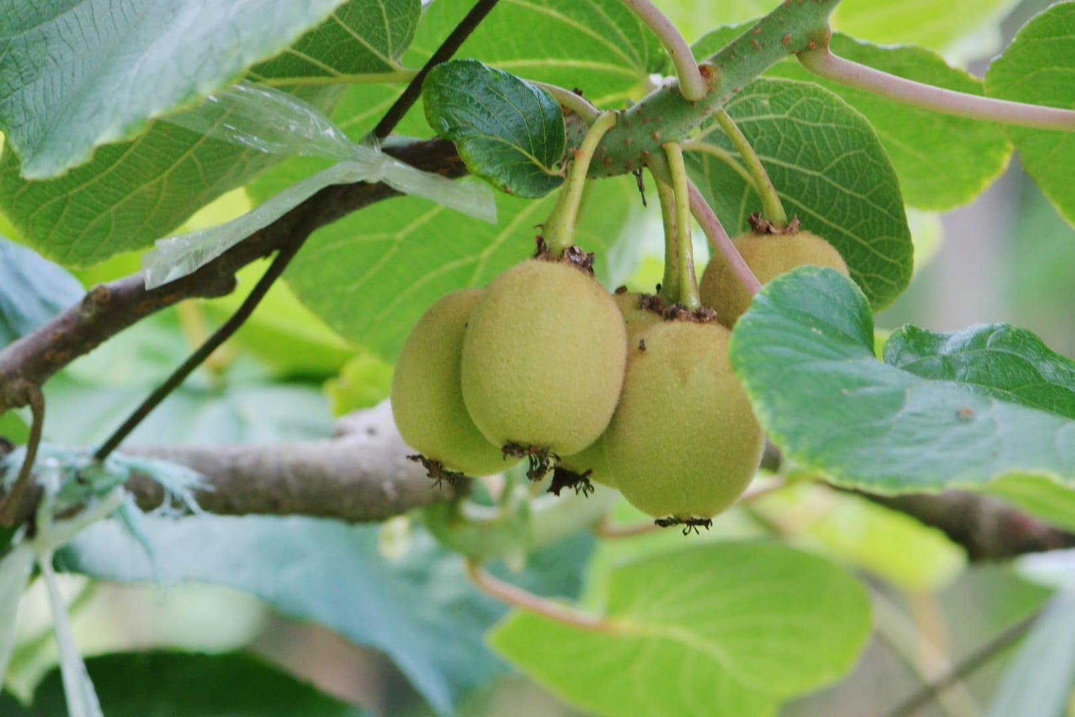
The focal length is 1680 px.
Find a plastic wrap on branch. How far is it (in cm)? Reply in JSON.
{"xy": [290, 137], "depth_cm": 54.3}
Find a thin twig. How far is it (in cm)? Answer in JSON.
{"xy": [208, 344], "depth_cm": 58.6}
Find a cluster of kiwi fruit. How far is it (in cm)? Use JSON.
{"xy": [594, 381], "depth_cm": 48.1}
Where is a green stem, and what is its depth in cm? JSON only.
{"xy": [681, 226], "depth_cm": 51.5}
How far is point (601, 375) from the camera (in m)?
0.48
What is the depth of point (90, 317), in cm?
58.2
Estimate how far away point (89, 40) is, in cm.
49.4
